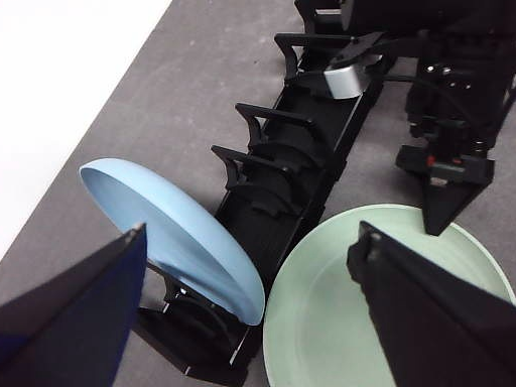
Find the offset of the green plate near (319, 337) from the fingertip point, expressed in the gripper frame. Right: 2.3 inches, then down: 9.0 inches, then forward: 8.1 inches.
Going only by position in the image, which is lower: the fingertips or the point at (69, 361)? The point at (69, 361).
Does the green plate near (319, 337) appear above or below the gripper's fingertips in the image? Below.
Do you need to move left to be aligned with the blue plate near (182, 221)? Yep.
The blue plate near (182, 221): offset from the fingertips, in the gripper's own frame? Left: 1.9 inches, then down: 3.4 inches, then forward: 6.4 inches.
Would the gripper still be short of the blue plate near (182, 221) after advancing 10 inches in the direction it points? Nope.
